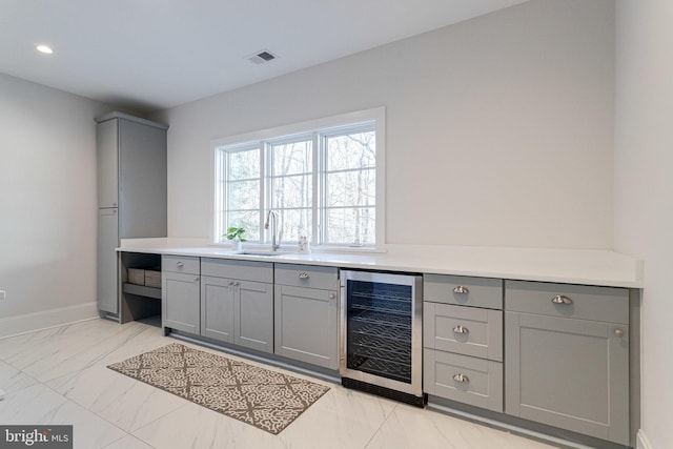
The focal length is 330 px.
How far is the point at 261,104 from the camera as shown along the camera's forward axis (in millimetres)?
3514

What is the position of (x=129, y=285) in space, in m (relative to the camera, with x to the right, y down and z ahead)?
(-2.33, 0.69, 3.69)

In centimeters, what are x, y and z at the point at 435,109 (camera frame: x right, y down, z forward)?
(78, -90, 257)

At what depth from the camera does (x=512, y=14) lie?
7.53 feet

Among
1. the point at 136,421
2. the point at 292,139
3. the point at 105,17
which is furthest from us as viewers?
the point at 292,139

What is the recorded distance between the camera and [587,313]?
1.58 meters

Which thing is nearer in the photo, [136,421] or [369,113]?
[136,421]

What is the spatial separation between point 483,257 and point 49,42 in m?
3.91

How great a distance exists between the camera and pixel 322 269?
7.80 ft

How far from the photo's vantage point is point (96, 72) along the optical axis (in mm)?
3289

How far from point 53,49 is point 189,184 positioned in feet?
5.63

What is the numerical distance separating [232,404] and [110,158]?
10.8ft

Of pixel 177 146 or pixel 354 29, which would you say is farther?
pixel 177 146

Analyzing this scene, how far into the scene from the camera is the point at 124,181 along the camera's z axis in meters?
3.83

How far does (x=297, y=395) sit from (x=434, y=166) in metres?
1.93

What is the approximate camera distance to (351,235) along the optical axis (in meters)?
3.07

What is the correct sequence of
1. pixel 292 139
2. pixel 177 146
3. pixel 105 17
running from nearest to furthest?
1. pixel 105 17
2. pixel 292 139
3. pixel 177 146

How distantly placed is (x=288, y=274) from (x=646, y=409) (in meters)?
2.09

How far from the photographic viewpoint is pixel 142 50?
2.91 m

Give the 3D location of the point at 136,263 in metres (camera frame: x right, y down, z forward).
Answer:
(-2.37, 0.46, 3.88)

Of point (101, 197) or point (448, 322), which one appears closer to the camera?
point (448, 322)

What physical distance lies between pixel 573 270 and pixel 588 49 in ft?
4.61

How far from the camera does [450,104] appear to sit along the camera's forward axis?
2.51 m
